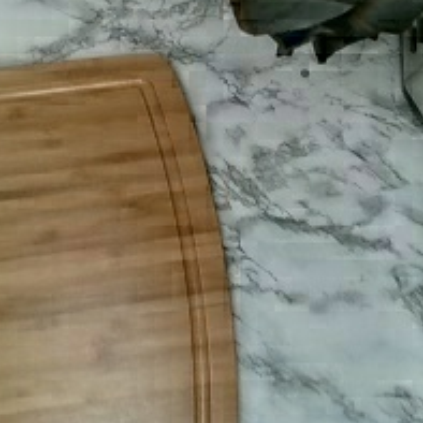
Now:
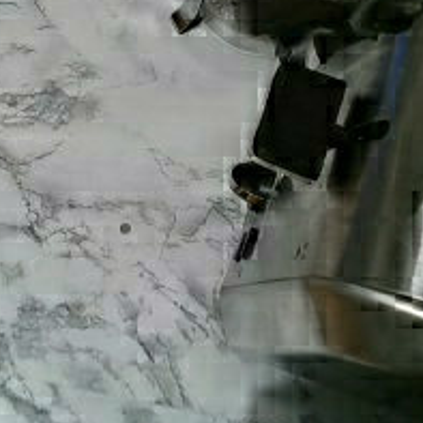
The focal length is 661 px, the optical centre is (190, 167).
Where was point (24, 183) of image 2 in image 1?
[216, 67]
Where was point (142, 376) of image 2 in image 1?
[363, 174]
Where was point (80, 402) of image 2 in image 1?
[326, 207]
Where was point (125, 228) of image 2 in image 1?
[305, 73]
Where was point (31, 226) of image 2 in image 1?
[235, 96]
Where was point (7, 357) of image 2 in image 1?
[259, 193]
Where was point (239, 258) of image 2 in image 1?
[415, 47]
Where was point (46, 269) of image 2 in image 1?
[260, 123]
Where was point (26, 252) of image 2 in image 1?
[240, 116]
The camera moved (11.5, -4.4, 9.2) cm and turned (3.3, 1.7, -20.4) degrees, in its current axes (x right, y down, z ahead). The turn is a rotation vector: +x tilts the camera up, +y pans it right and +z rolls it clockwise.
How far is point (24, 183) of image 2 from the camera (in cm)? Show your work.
Same point in image 1: (216, 67)
Lens distortion: small
With the camera's turn undone = (216, 67) rotated by (-3.3, -1.7, 20.4) degrees = (223, 117)
Disparity in x = 223 - 24 = 199 px
Pixels from centre = 223 - 190 = 33 px
Depth = (focal length * move right - pixels from centre * move ahead) / disparity = (661 * 11.5 - 33 * 9.2) / 199 = (7601.5 - 303.6) / 199 = 7297.9 / 199 = 36.7 cm
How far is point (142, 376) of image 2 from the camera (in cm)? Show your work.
Same point in image 1: (363, 174)
Lens distortion: small
With the camera's turn undone = (363, 174) rotated by (-3.3, -1.7, 20.4) degrees = (323, 268)
Disparity in x = 323 - 142 = 181 px
Pixels from centre = 323 - 190 = 133 px
Depth = (focal length * move right - pixels from centre * move ahead) / disparity = (661 * 11.5 - 133 * 9.2) / 181 = (7601.5 - 1223.6) / 181 = 6377.9 / 181 = 35.2 cm
